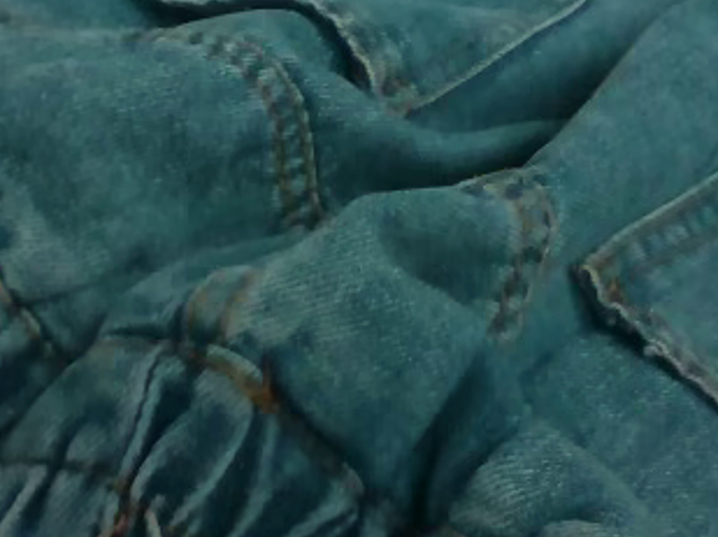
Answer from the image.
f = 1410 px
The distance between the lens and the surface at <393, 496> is 22.7 cm.
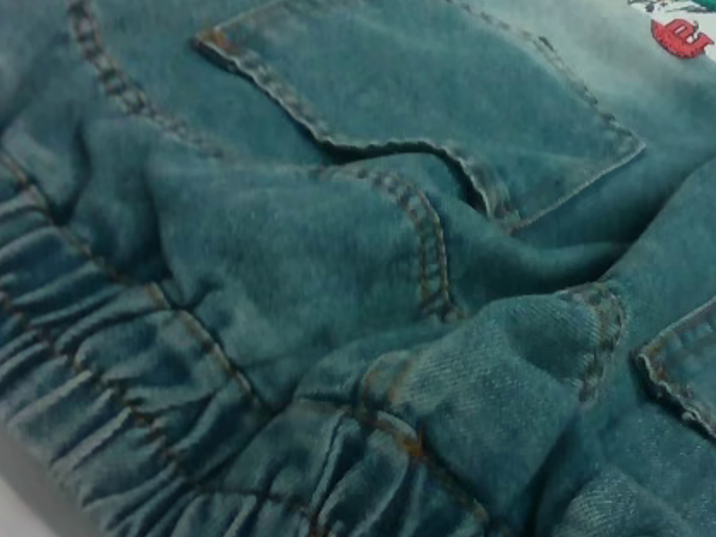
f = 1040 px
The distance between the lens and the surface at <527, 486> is 23.6 cm.
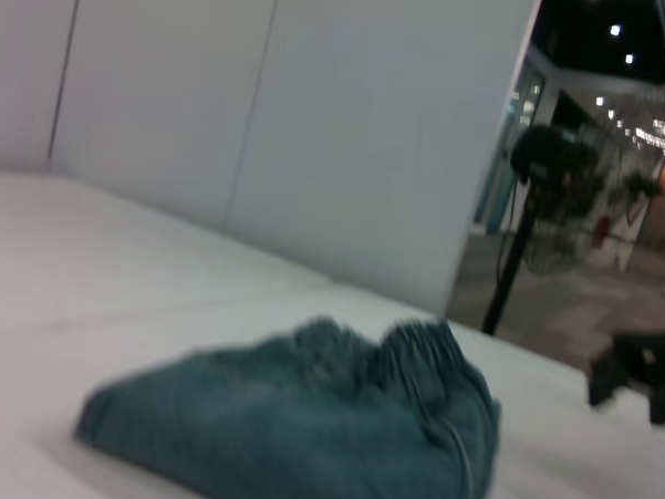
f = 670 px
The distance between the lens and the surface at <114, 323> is 56.7 cm.
